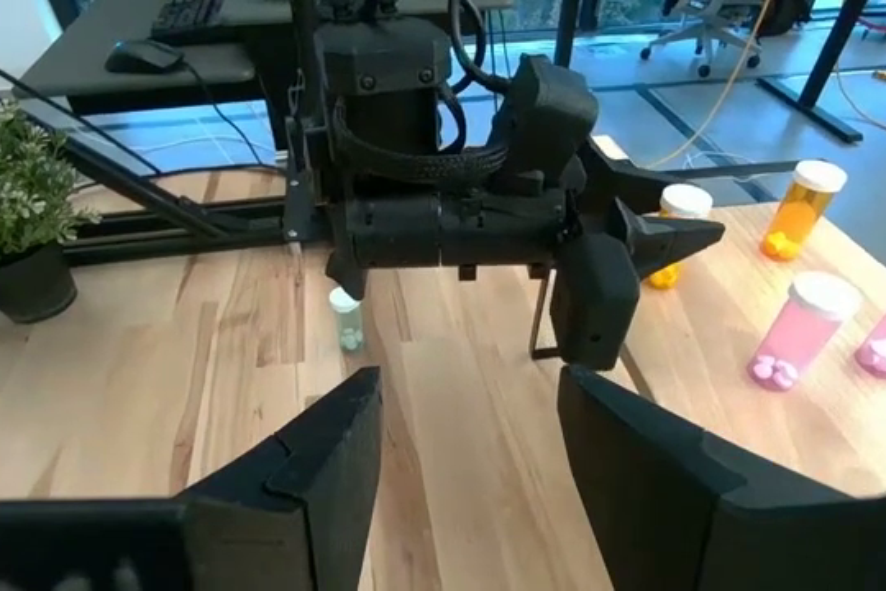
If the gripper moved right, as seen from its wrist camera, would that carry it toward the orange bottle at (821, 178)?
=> yes
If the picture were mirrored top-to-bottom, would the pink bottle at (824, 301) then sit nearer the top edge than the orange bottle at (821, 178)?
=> yes
